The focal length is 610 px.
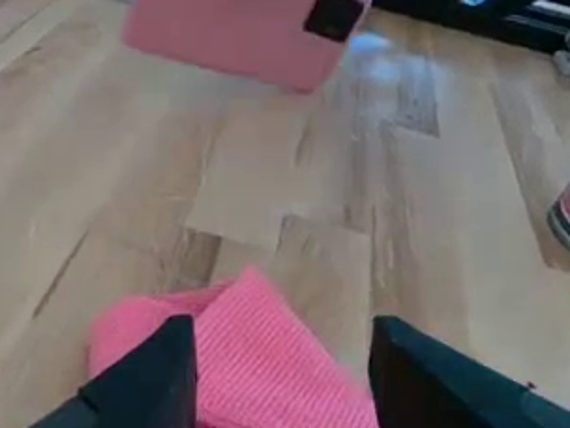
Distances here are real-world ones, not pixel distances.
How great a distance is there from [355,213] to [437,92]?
0.19 meters

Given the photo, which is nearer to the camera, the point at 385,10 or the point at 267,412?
the point at 267,412

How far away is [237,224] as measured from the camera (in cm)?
29.0

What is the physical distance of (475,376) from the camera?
0.08 m

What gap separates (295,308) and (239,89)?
191 mm

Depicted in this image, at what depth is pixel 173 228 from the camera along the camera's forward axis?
0.908ft

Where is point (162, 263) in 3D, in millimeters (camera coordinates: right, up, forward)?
(-53, -21, 256)

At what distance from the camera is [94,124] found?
12.87 inches

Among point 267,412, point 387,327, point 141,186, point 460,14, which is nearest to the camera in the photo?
point 387,327

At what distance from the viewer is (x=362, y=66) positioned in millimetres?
475

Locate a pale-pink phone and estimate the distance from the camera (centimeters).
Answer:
[233, 4], 31.4 centimeters

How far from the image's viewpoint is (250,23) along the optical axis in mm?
321

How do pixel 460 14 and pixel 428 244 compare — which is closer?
pixel 428 244

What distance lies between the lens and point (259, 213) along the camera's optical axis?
0.30m

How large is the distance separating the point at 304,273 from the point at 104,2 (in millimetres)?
304

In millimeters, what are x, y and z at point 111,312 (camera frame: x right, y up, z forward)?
(-61, -34, 207)

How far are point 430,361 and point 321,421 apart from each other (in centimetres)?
9.7

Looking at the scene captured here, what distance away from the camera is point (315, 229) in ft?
0.99
